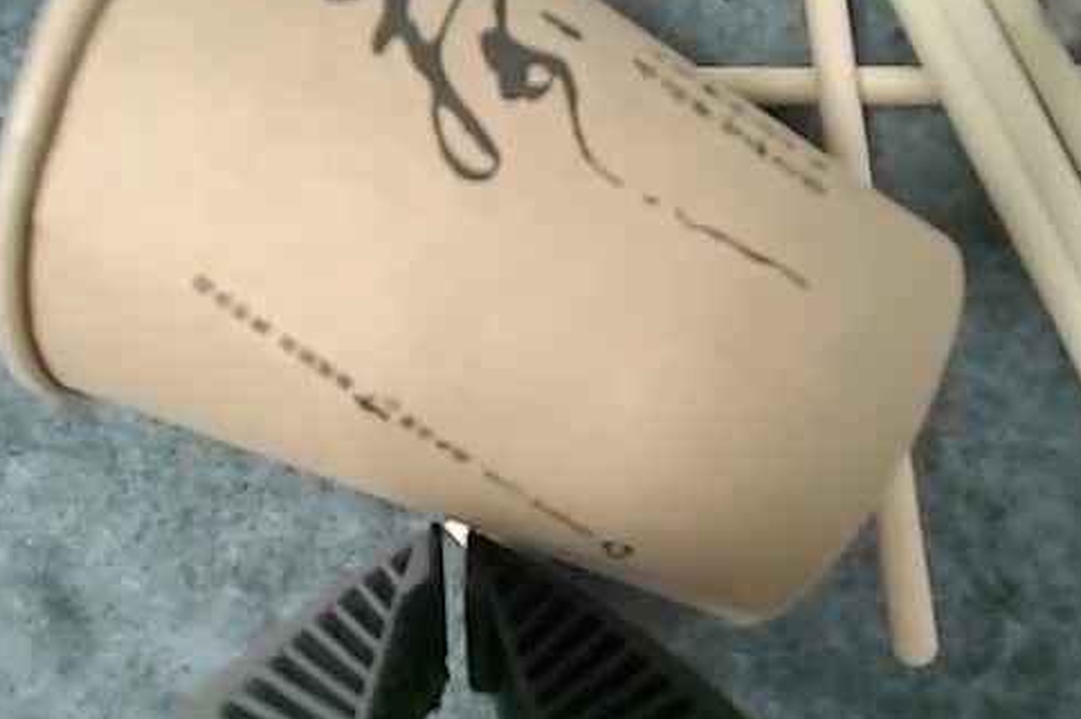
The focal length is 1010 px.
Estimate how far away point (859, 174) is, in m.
0.139
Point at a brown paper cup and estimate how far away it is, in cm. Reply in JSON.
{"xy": [488, 264], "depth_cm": 9.6}
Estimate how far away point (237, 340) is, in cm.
9.9
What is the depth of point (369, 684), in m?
0.101
